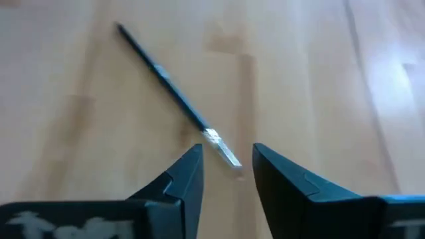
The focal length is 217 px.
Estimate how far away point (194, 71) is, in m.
0.157
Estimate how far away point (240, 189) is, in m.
0.133
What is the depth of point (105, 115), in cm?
13.8
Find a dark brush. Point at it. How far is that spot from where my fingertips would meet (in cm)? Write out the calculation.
Where the fingertips would meet: pixel (232, 154), depth ~ 10.9 cm
Dark brush: pixel (166, 79), depth ~ 15.1 cm
Ahead = object depth - fingertip depth = 15.1 - 10.9 = 4.2 cm
Right of the fingertips ~ -4.2 cm
Down from the fingertips ~ -4.5 cm
Total distance = sqrt(ahead**2 + right**2 + down**2) = sqrt(4.2**2 + (-4.2)**2 + (-4.5)**2) = 7.5 cm
